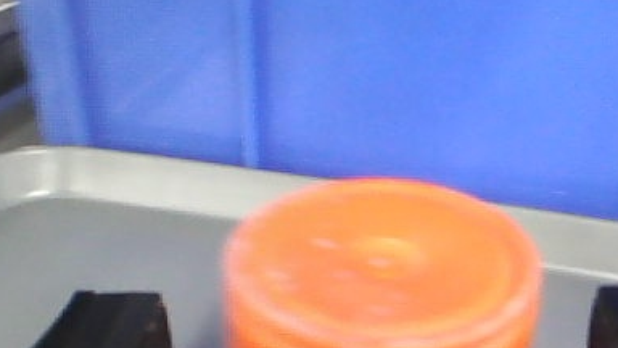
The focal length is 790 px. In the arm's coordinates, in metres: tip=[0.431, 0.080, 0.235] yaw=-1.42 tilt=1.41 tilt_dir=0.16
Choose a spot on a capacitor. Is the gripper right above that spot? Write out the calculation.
Capacitor: pixel (380, 326)
Where the gripper would land: (370, 319)
Error right in the picture ≈ 0.001 m
Error up in the picture ≈ -0.014 m
Picture right, in the arm's axes = (cos(yaw), sin(yaw)) = (cos(-1.42), sin(-1.42)) = (0.150, -0.989)
Picture up, in the arm's axes = (-sin(yaw), cos(yaw)) = (0.989, 0.150)
Move = error right × picture right + error up × picture up = 0.001 × (0.150, -0.989) + (-0.014) × (0.989, 0.150) = (-0.014, -0.003) m
Goal = tip + move = (0.431, 0.080) + (-0.014, -0.003) = (0.417, 0.077) m
Distance to move = √((-0.014)² + (-0.003)²) = 0.014 m
Lined up (within 0.02 m)? 0.014 < 0.02, so yes
